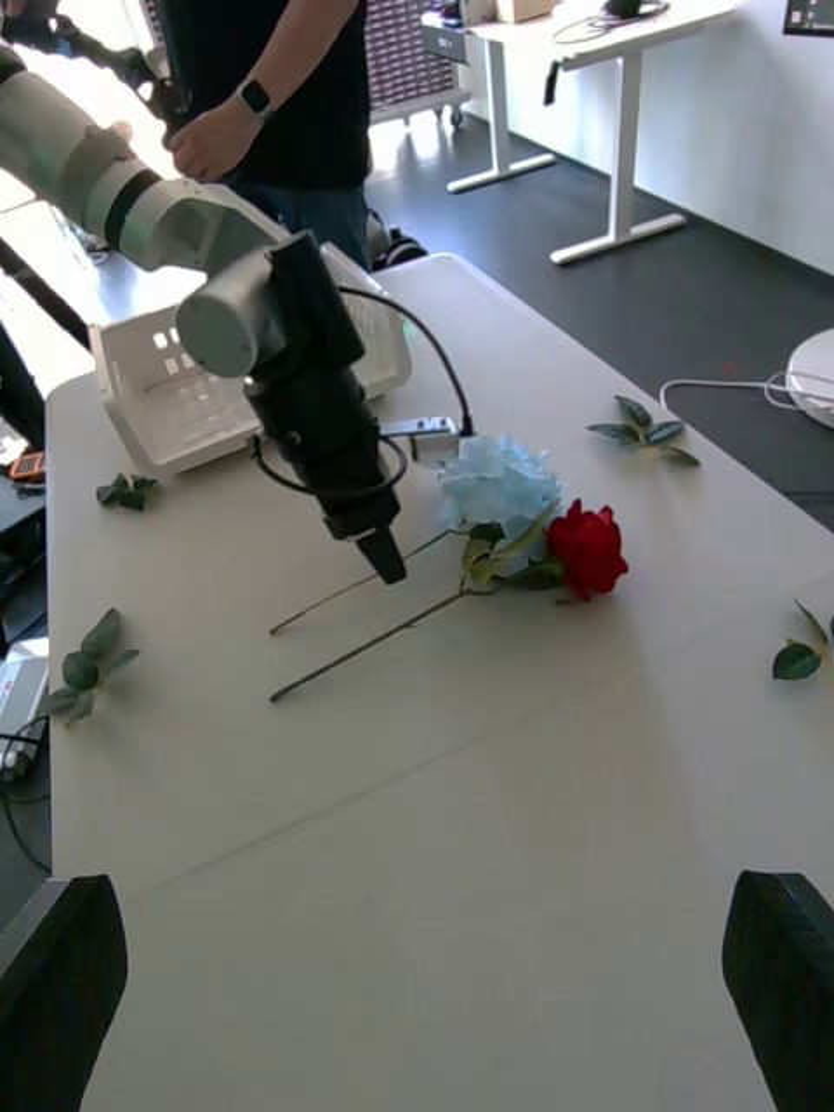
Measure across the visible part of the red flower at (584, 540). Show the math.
Actual size ≈ 8.1 cm
Opposite edges: (570, 508), (607, 592)
Apparent size = √((607 − 570)² + (592 − 508)²) = 92 px
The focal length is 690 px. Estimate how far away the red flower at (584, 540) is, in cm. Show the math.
Depth = focal length × actual size / apparent size = 690 × 8.1 / 92 = 60.8 cm
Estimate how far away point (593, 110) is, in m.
3.19
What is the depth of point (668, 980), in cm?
41.2
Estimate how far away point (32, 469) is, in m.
1.97
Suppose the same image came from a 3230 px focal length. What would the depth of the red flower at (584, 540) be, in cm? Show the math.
Depth = focal length × actual size / apparent size = 3230 × 8.1 / 92 = 284.4 cm
